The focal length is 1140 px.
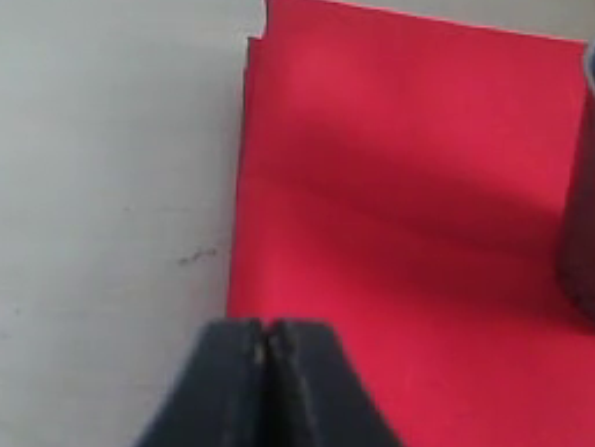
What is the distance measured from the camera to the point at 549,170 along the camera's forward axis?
415 millimetres

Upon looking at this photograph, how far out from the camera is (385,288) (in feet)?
1.25

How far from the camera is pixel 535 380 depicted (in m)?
0.35

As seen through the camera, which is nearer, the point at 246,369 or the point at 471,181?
the point at 246,369

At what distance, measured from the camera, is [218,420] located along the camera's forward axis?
3.74 inches

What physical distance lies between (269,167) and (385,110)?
0.05 metres

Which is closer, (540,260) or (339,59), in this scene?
(540,260)

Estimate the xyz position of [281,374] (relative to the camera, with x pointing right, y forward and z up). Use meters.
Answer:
(-0.001, 0.103, -0.013)

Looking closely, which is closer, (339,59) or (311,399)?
(311,399)

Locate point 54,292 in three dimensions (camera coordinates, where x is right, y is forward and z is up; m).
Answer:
(-0.079, 0.373, -0.022)

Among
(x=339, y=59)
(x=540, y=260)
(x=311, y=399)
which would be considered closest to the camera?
(x=311, y=399)

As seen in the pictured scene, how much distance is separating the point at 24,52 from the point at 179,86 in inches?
2.70

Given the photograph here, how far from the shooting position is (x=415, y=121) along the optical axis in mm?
420

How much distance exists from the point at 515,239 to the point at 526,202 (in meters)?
0.02

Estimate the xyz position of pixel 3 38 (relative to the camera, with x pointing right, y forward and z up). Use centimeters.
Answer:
(-12.6, 48.0, 7.9)

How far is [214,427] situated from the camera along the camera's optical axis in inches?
3.69

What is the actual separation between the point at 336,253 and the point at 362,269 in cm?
1.1

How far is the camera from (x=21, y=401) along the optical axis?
34.1 centimetres

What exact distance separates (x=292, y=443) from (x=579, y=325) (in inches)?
11.57

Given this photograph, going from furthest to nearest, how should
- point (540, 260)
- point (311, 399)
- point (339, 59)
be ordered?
1. point (339, 59)
2. point (540, 260)
3. point (311, 399)

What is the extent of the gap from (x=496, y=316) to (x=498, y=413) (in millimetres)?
40

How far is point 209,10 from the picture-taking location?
513 millimetres

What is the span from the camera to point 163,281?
382mm
